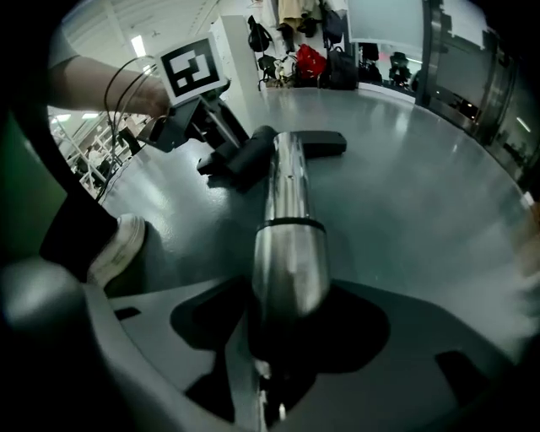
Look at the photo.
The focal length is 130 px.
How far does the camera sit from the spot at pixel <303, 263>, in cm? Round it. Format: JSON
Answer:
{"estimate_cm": 8}
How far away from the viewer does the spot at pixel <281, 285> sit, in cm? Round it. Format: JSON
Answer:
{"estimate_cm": 8}
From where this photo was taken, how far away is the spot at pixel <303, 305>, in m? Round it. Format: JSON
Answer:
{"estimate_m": 0.07}
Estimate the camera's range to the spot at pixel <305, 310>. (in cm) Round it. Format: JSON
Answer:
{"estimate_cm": 7}
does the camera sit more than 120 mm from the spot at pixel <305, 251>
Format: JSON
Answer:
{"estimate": false}
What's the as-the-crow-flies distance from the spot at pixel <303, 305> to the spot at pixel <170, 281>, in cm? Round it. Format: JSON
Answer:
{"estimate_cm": 17}
